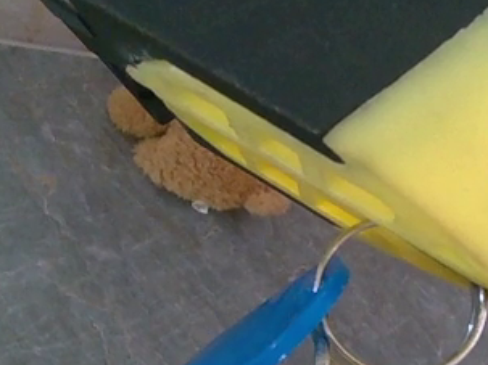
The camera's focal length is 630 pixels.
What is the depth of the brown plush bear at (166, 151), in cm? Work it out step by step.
True span ≈ 17.0 cm
Endpoints: (108, 111), (256, 215)
Span in pixels = √((256 - 108)² + (215 - 111)²) = 181 px
Distance from the camera = focal length · true span / span in pixels = 630 · 17.0 / 181 = 59.2 cm
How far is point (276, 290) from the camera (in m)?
0.555
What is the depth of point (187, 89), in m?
0.076
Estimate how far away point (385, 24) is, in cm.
6.7
